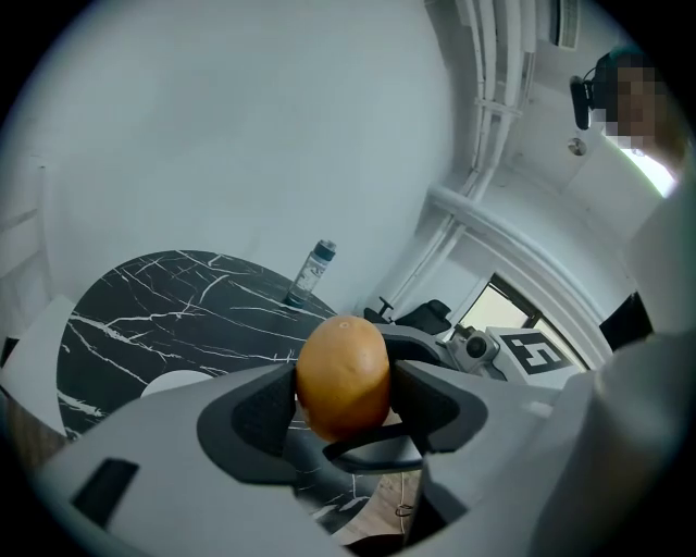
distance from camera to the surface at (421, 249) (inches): 78.8
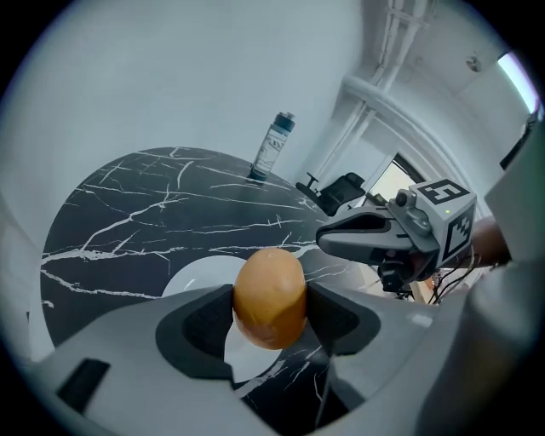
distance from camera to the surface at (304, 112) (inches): 41.0
